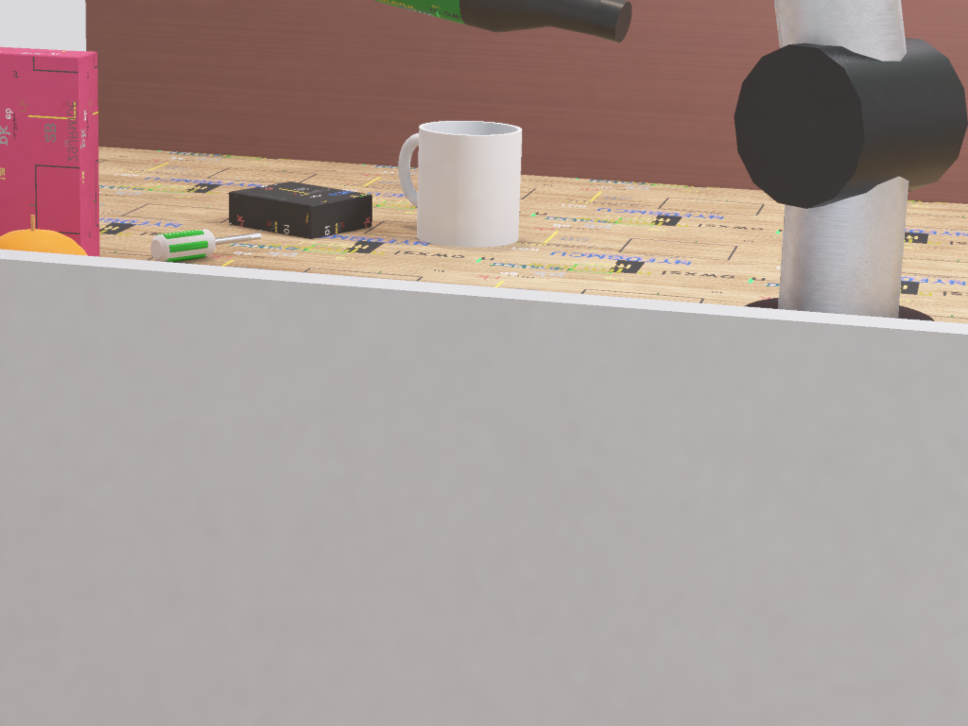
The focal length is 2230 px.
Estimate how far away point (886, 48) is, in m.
1.375
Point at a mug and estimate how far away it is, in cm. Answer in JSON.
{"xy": [465, 182], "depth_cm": 179.9}
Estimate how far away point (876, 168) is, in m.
1.362
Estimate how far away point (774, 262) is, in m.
1.790
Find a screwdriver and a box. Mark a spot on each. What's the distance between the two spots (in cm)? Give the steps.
Screwdriver: pixel (191, 244), depth ≈ 171.4 cm
Box: pixel (301, 210), depth ≈ 182.5 cm
Offset in the image plane ≈ 8.2 cm
Depth offset = 182.5 − 171.4 = 11.1 cm
Distance = √(offset in the image plane² + depth offset²) = √(8.2² + 11.1²) = 13.8 cm
